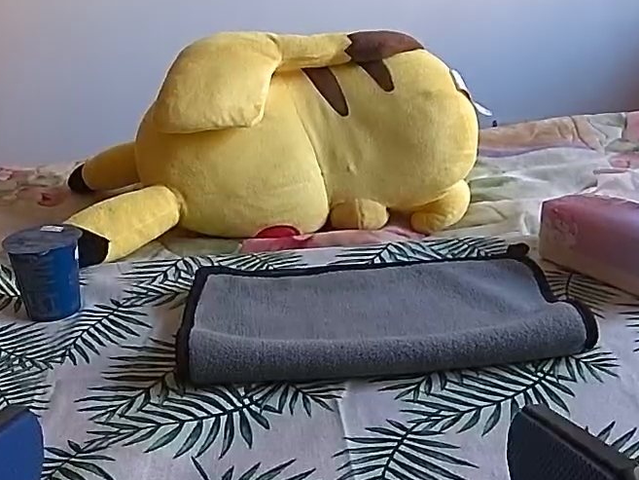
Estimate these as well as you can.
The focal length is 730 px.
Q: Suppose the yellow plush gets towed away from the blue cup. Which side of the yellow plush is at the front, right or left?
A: right
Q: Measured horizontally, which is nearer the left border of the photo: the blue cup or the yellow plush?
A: the blue cup
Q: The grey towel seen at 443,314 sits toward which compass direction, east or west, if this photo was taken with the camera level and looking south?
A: west
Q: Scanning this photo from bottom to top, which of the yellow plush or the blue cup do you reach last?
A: the yellow plush
